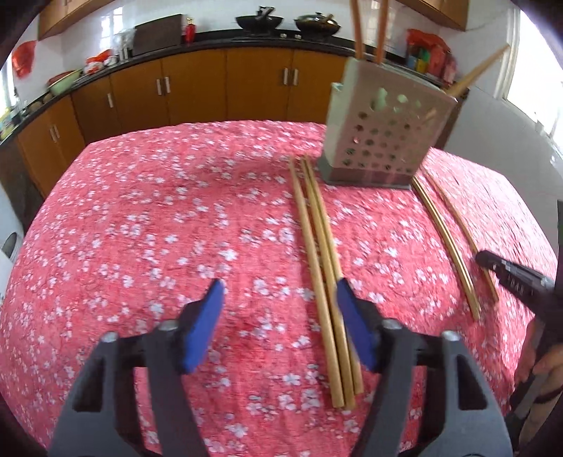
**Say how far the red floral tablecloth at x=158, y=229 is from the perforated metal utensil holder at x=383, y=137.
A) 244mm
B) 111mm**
A

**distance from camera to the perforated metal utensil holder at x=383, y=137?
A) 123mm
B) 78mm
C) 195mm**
C

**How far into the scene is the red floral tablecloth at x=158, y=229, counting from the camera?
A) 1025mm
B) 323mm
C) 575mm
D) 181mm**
D

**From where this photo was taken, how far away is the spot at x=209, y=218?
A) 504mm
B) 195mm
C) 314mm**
B

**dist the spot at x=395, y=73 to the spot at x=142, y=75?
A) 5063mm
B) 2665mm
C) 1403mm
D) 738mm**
C

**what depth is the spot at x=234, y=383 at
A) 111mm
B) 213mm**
A

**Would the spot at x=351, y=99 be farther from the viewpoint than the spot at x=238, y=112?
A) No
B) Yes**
A

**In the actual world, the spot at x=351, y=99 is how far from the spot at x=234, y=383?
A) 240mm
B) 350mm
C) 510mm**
A

